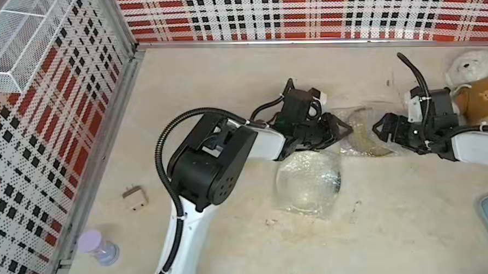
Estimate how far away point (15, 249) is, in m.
0.778
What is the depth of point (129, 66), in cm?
123.2
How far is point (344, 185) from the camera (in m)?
0.933
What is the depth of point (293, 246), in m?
0.853
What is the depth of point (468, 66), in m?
1.049
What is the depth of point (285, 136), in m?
0.811
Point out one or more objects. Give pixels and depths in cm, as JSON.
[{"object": "white wire mesh basket", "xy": [3, 58], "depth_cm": 69.4}]
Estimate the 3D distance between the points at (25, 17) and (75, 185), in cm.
44.4
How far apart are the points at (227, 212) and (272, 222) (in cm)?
10.5
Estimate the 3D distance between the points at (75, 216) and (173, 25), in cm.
59.1
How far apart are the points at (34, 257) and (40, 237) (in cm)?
3.8
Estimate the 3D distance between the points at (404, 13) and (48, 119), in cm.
98.0
